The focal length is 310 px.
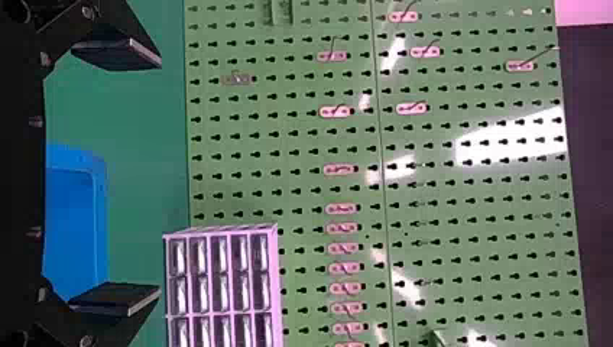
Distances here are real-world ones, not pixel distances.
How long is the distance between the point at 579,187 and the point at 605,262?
0.24 meters

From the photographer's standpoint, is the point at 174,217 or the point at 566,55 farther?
the point at 566,55

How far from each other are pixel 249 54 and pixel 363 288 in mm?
682

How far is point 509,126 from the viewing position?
0.81 metres

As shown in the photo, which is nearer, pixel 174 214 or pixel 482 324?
pixel 174 214

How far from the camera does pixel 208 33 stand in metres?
0.82

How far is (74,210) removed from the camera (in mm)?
281

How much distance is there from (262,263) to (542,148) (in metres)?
0.77

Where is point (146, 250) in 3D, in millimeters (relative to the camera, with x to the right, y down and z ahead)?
(-295, 140, 576)

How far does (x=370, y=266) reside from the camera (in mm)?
788

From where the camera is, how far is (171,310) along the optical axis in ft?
2.06

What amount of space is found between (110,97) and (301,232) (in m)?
0.52

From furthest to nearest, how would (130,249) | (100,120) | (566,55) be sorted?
(566,55)
(130,249)
(100,120)

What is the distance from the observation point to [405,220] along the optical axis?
0.80m

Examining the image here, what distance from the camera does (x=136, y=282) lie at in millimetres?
533

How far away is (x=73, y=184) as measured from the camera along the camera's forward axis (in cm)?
28.1

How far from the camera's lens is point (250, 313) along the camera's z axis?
628mm

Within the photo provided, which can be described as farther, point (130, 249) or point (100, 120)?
point (130, 249)

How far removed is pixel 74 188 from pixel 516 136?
3.079 ft

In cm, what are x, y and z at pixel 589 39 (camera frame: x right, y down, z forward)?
(92.5, -44.4, 101.2)

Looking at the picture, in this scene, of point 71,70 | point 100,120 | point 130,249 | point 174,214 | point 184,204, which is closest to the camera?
point 71,70

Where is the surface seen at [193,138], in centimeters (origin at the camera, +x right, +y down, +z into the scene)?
(-28.8, -9.6, 79.8)

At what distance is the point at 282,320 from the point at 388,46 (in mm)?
755
